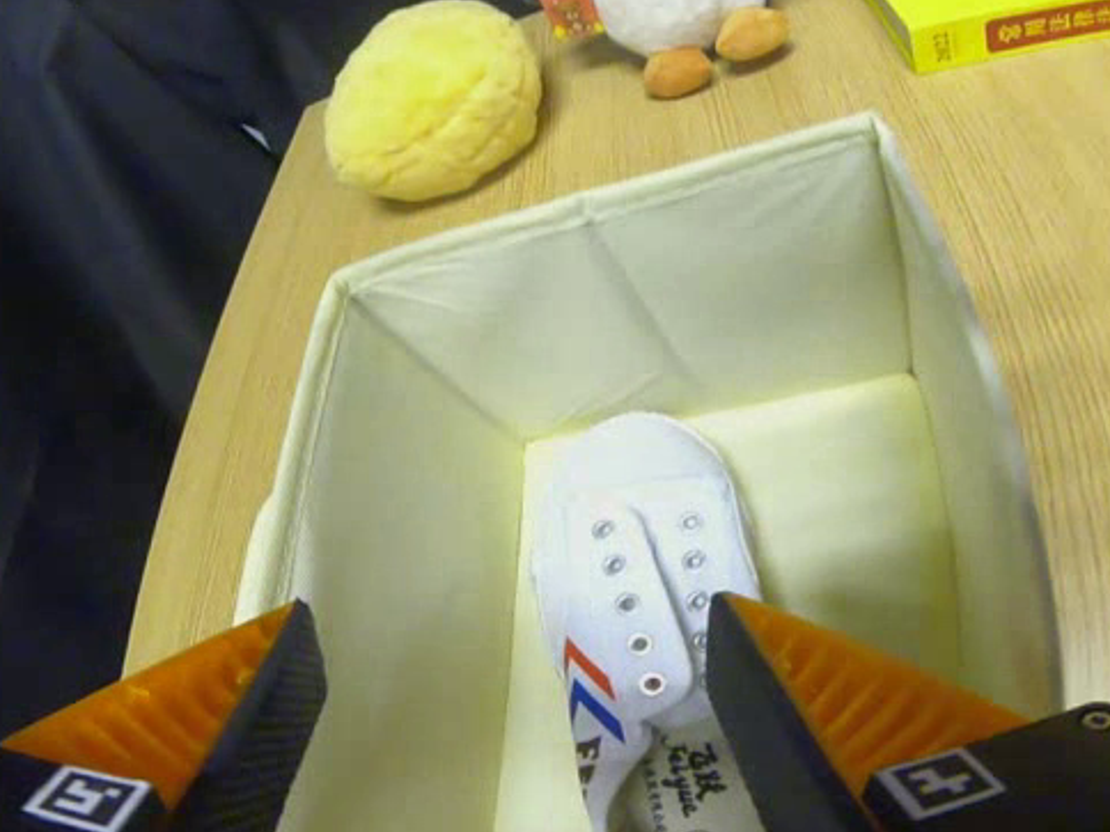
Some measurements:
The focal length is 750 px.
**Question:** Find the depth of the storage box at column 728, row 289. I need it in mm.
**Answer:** 249 mm or so.

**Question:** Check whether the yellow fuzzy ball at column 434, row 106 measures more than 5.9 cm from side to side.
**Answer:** yes

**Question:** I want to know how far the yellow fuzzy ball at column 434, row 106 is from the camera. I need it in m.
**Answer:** About 0.457 m from the camera.

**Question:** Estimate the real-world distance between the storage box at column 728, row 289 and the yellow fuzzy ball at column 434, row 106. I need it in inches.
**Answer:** Just about 11.0 in.

